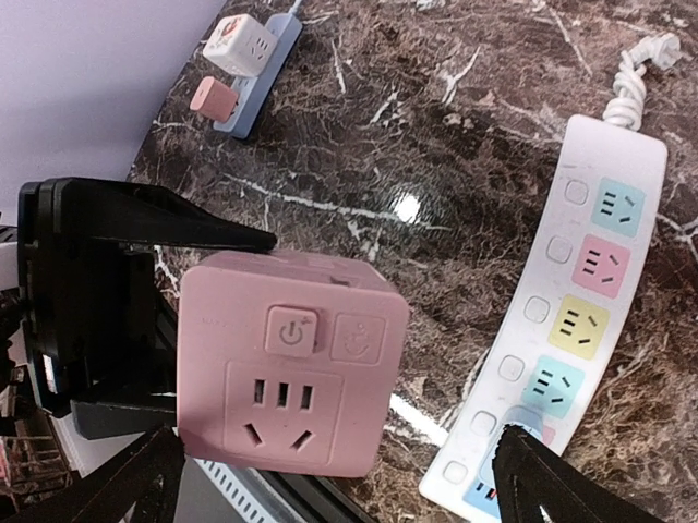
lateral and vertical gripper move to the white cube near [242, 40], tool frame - left by 105 mm, then up by 154 mm
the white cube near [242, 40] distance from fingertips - 397 mm
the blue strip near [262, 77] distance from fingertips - 415 mm
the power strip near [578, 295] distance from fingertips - 191 mm
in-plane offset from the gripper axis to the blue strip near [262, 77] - left by 92 mm, then up by 112 mm
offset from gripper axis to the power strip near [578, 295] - right by 152 mm, then down by 20 mm
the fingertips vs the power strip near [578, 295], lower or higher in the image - lower
